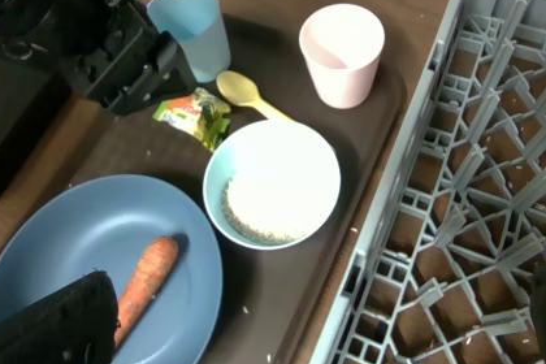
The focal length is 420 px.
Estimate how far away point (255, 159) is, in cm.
40.8
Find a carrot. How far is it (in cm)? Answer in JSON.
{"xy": [157, 258], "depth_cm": 36.6}
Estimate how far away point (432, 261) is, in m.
0.365
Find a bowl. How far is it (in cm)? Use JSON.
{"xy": [276, 154], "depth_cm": 40.8}
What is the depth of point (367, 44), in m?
0.403
